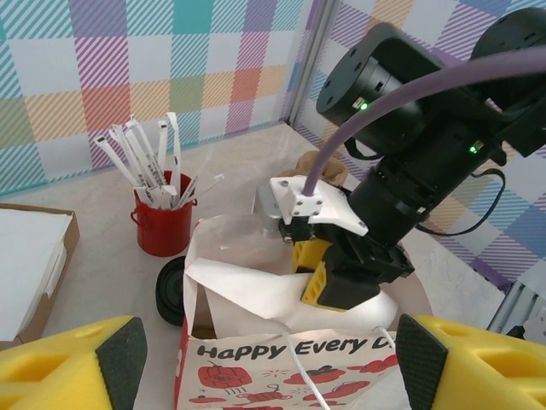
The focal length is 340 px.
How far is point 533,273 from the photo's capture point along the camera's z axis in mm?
729

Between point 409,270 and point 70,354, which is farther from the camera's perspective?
point 409,270

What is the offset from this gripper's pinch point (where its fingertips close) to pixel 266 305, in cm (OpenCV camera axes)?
(-0.2, 4.8, 18.8)

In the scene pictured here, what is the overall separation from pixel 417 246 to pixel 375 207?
0.567m

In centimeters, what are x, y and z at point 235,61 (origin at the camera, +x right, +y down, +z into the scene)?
(-7.6, -33.8, 78.2)

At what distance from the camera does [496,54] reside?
0.211 m

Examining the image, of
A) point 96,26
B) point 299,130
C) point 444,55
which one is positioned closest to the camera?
point 96,26

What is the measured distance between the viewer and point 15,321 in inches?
15.29

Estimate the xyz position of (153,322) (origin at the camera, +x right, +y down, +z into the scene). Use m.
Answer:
(-0.169, 0.171, 0.490)

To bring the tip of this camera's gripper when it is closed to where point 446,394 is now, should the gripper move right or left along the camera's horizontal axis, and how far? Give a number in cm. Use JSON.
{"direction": "right", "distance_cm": 3.7}

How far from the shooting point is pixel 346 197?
0.295m

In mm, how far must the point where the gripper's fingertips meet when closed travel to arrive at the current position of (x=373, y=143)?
174

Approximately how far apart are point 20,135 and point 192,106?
34.5cm

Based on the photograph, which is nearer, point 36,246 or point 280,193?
point 280,193

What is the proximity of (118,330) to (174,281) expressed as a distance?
43.2cm

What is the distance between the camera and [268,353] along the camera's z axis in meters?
0.257

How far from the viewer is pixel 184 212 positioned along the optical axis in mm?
525

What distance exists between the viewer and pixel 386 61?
0.660 ft

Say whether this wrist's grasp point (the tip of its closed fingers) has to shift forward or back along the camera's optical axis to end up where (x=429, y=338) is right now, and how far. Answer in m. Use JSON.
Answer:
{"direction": "back", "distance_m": 0.017}

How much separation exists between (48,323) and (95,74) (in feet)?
1.350

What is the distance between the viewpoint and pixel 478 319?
64.6 centimetres

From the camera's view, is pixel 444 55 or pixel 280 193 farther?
pixel 444 55

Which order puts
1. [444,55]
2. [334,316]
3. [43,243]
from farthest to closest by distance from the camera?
[444,55], [43,243], [334,316]

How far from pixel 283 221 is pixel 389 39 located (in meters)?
0.131

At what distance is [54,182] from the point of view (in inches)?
25.46

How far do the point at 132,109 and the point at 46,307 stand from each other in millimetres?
405

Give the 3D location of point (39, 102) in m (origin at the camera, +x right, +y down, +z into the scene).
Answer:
(-0.380, -0.173, 0.551)
